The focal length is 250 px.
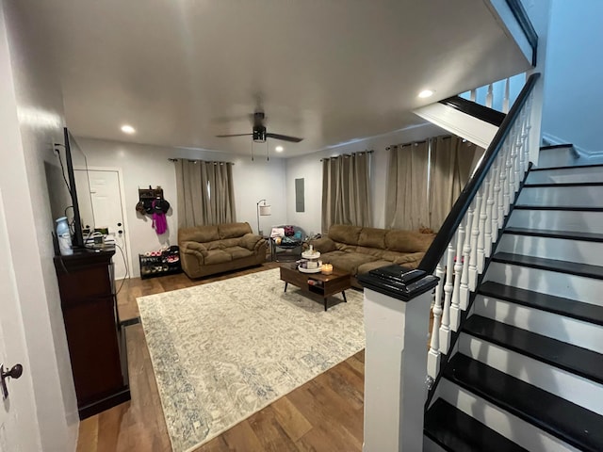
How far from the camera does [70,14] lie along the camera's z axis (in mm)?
1461

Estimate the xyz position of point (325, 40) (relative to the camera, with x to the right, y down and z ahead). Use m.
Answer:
(0.17, -1.32, 1.78)

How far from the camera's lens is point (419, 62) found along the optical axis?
207cm

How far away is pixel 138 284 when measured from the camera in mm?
4496

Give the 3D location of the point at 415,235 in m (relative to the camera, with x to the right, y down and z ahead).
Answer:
(1.88, 0.16, 4.14)

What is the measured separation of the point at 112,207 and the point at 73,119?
1859 millimetres

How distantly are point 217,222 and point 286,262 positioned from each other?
1.84 metres

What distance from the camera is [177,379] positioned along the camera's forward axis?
2.11 metres

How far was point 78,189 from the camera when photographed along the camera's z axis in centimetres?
235

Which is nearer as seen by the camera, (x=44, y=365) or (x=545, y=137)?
(x=44, y=365)

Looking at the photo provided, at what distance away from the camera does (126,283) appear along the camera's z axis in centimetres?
456

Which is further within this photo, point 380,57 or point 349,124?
point 349,124

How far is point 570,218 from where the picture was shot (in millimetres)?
1763

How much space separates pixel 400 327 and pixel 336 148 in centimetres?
518

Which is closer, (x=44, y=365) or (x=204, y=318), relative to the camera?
(x=44, y=365)

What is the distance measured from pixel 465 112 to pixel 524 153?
32.3 inches

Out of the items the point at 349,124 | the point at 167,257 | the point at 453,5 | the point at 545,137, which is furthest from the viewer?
the point at 167,257

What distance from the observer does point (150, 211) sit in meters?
5.01

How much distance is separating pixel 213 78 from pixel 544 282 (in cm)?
294

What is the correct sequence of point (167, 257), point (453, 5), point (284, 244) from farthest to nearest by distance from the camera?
1. point (284, 244)
2. point (167, 257)
3. point (453, 5)

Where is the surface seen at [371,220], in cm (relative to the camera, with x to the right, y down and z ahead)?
(144, -11, 512)

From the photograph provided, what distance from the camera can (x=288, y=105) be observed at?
2.99 m

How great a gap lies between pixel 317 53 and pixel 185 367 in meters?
2.87
